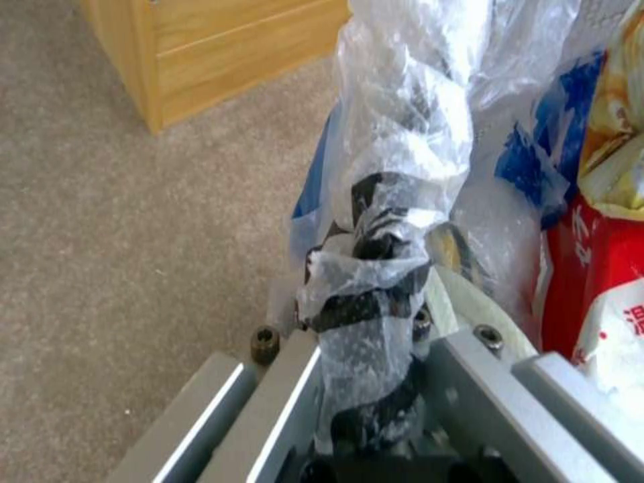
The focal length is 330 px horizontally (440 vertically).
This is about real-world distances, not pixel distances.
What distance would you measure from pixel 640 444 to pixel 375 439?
5.6cm

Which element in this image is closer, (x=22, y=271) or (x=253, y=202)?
(x=22, y=271)

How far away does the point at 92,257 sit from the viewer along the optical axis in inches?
13.83

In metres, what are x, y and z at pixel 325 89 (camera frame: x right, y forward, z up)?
(0.009, 0.573, 0.204)

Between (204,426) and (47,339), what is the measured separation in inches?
13.31

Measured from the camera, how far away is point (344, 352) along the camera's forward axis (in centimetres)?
9.2

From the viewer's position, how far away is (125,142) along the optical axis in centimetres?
41.5

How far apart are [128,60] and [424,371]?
17.82 inches

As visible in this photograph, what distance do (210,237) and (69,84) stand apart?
0.247 metres

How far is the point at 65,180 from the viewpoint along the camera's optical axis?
37.4 cm

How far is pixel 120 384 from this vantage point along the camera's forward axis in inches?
12.40

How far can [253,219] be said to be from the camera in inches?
16.99

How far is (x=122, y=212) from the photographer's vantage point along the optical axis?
380 millimetres

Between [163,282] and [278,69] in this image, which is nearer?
[163,282]

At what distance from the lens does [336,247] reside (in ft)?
0.356

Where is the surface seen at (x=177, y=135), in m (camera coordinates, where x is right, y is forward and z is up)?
(-0.196, 0.444, 0.112)

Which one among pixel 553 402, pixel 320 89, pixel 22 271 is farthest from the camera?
pixel 320 89
